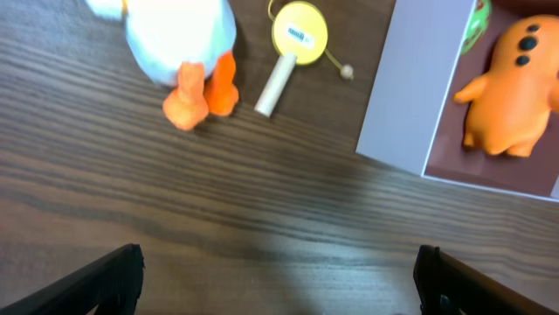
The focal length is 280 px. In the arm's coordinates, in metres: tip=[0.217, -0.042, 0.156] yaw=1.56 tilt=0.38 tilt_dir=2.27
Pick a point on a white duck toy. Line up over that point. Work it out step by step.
White duck toy: pixel (181, 31)
Going straight down, the gripper lands at: (224, 156)
Gap right in the picture ≈ -0.029 m
Gap up in the picture ≈ 0.090 m
Picture right, in the arm's axes = (cos(yaw), sin(yaw)) = (cos(1.56), sin(1.56)) = (0.011, 1.000)
Picture up, in the arm's axes = (-sin(yaw), cos(yaw)) = (-1.000, 0.011)
Move = gap right × picture right + gap up × picture up = -0.029 × (0.011, 1.000) + 0.090 × (-1.000, 0.011) = (-0.090, -0.028) m
Goal = tip + move = (0.217, -0.042) + (-0.090, -0.028) = (0.127, -0.070) m
Length of the move = √((-0.090)² + (-0.028)²) = 0.094 m
Already lined up (within 0.02 m)? 0.094 ≥ 0.02, so no
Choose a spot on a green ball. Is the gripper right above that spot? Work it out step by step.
Green ball: pixel (478, 24)
Going straight down, the gripper lands at: (224, 156)
Gap right in the picture ≈ 0.204 m
Gap up in the picture ≈ 0.112 m
Picture right, in the arm's axes = (cos(yaw), sin(yaw)) = (cos(1.56), sin(1.56)) = (0.011, 1.000)
Picture up, in the arm's axes = (-sin(yaw), cos(yaw)) = (-1.000, 0.011)
Move = gap right × picture right + gap up × picture up = 0.204 × (0.011, 1.000) + 0.112 × (-1.000, 0.011) = (-0.110, 0.205) m
Goal = tip + move = (0.217, -0.042) + (-0.110, 0.205) = (0.107, 0.163) m
Length of the move = √((-0.110)² + 0.205²) = 0.233 m
Lined up (within 0.02 m)? 0.233 ≥ 0.02, so no
